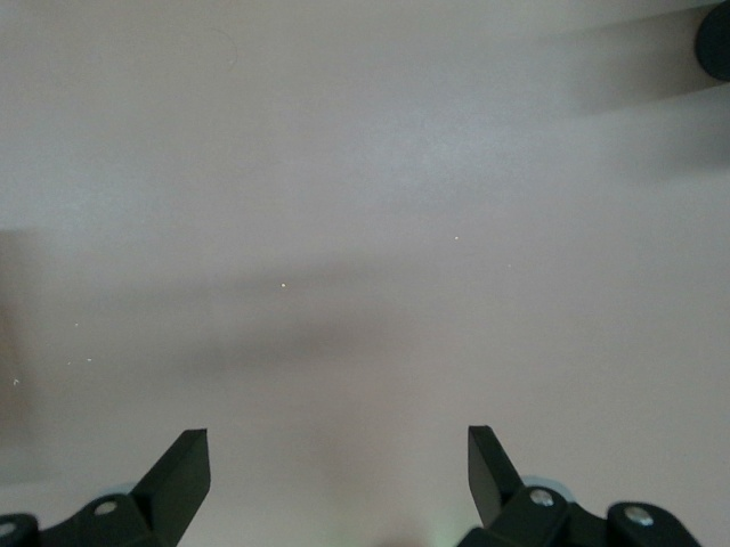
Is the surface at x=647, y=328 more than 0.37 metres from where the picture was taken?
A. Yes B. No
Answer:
A. Yes
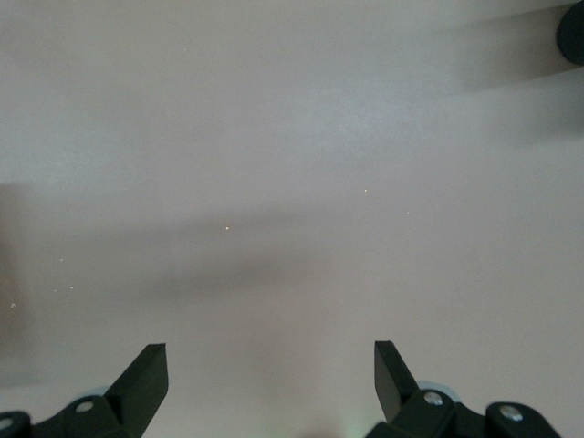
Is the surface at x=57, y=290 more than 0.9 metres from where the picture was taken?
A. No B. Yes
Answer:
A. No
